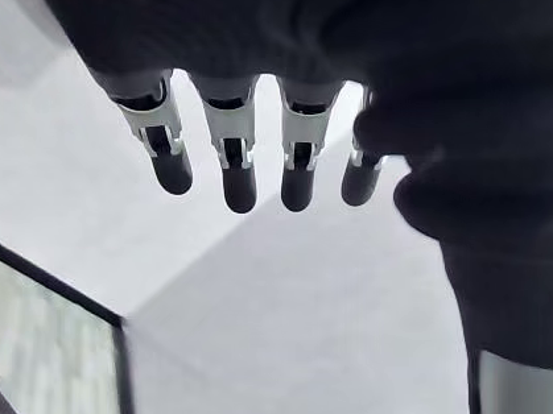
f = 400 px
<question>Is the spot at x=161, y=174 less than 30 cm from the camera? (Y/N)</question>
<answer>Y.</answer>
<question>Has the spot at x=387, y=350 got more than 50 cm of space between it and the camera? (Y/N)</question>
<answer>Y.</answer>
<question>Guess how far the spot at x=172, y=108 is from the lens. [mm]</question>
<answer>135 mm or so.</answer>
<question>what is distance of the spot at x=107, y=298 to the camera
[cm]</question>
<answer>Somewhere near 146.1 cm.</answer>
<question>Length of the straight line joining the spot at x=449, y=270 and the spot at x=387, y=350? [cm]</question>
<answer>About 84.8 cm.</answer>
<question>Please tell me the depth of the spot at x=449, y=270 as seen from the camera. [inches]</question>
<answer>Somewhere near 2.5 in.</answer>
